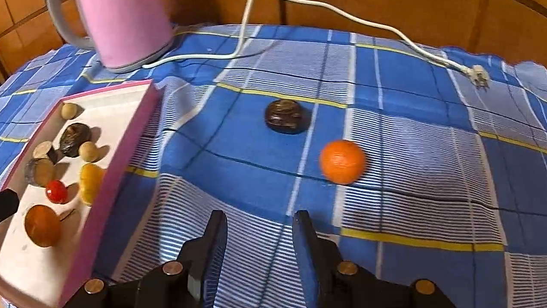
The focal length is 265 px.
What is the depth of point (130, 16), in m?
0.35
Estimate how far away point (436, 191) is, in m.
0.21
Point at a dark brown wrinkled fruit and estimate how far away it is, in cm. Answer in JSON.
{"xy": [284, 114], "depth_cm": 26.7}
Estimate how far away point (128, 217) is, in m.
0.21
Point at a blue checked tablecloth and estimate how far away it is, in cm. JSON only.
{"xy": [415, 190], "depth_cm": 21.3}
